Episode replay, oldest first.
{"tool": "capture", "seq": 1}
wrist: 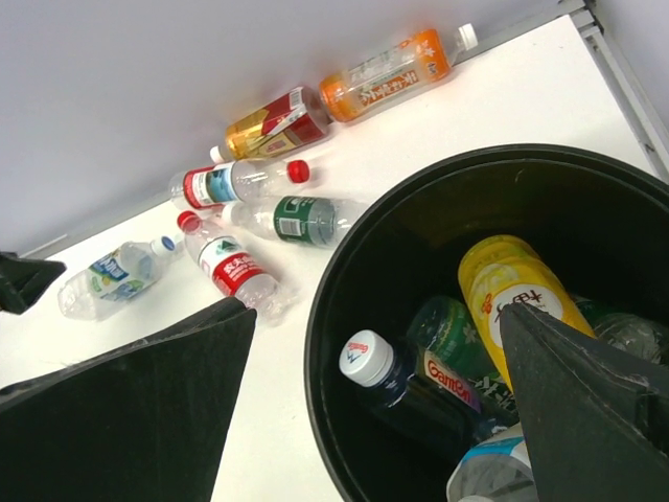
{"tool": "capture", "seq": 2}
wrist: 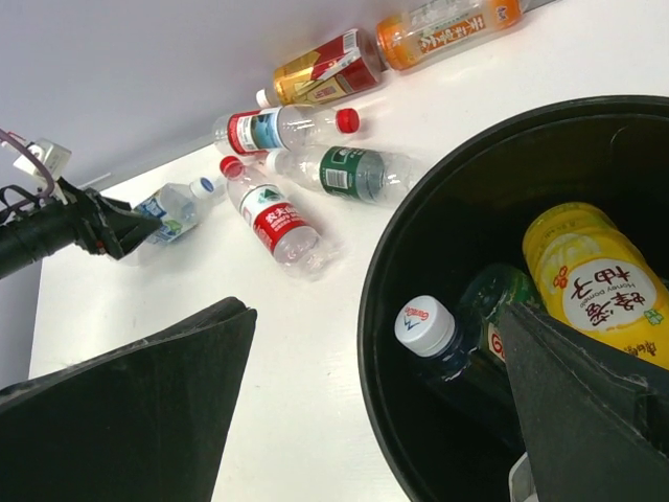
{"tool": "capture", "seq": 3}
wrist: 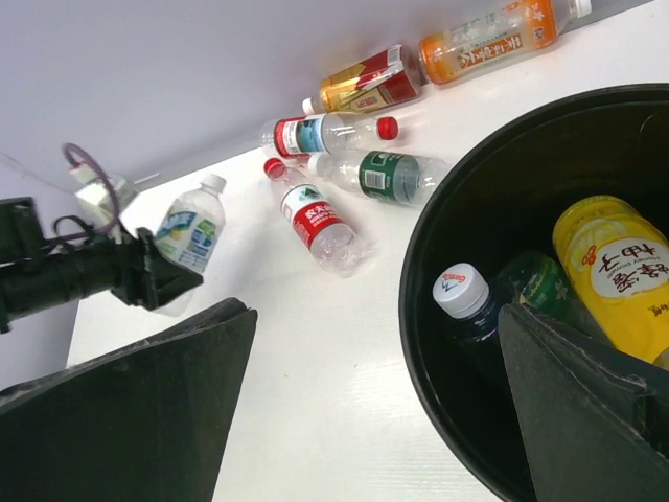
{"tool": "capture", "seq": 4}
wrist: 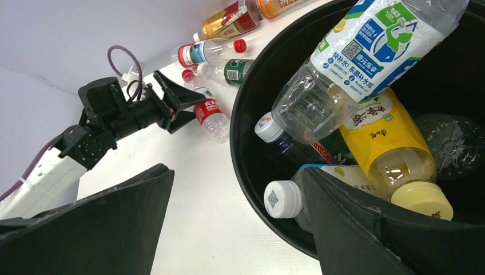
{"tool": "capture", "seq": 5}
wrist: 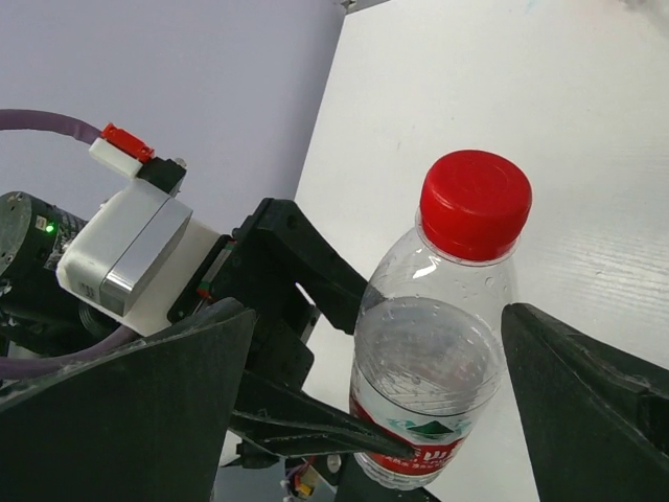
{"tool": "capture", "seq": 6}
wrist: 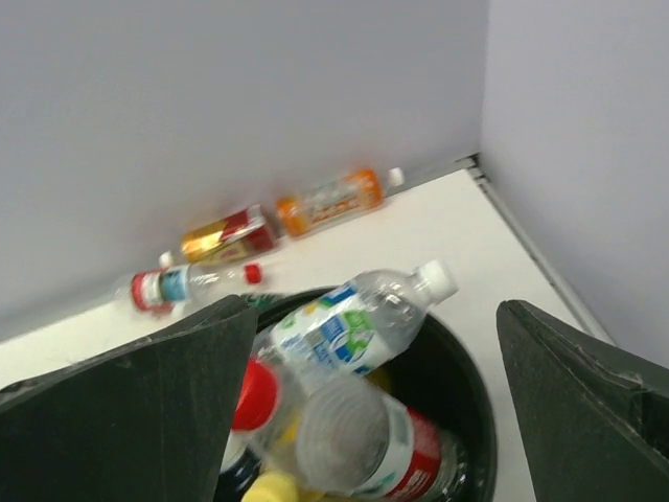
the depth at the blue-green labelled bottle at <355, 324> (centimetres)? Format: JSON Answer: {"result_cm": 31.0}
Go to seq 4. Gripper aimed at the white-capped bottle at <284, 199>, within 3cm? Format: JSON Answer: {"result": false}
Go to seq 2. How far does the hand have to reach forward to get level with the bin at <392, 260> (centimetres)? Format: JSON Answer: {"result_cm": 8.3}
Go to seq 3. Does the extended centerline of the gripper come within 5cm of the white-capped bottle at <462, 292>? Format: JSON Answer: {"result": false}
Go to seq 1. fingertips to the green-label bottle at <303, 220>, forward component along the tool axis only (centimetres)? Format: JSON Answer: {"result_cm": 30.9}
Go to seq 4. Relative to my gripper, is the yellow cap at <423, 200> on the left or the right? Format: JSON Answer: {"result": "right"}
